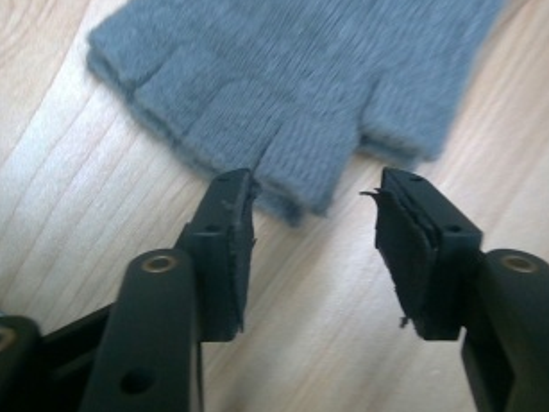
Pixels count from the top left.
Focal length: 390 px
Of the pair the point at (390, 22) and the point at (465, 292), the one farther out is the point at (390, 22).
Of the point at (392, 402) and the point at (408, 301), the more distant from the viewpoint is the point at (392, 402).
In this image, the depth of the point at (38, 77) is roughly 0.135 metres.
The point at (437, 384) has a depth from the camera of 0.134 metres.
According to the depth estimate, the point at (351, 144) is 0.125 metres from the camera.
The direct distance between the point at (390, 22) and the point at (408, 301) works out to 0.098 metres.
